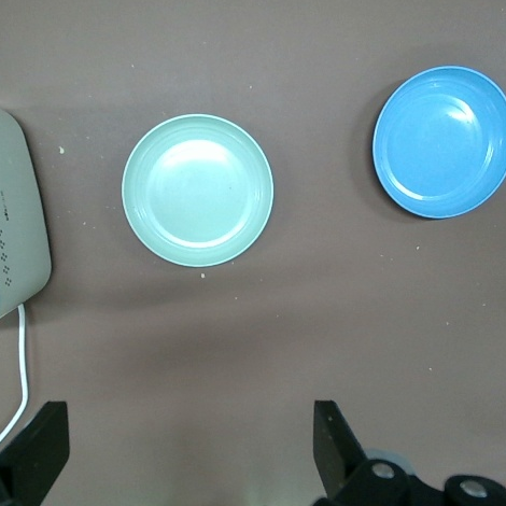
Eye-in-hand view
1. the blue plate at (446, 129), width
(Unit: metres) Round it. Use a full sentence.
The estimated width of the blue plate at (446, 129) is 0.20 metres.
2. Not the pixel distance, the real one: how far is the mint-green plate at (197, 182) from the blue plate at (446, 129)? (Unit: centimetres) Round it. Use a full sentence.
The mint-green plate at (197, 182) and the blue plate at (446, 129) are 35 centimetres apart.
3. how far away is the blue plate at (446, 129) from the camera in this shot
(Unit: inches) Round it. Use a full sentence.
From the lens, the blue plate at (446, 129) is about 22 inches away.
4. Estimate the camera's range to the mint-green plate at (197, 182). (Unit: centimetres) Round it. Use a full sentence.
The mint-green plate at (197, 182) has a depth from the camera of 57 centimetres.
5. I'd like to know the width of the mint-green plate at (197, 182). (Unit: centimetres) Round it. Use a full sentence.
To fit around the mint-green plate at (197, 182), the fingers should spread 20 centimetres.
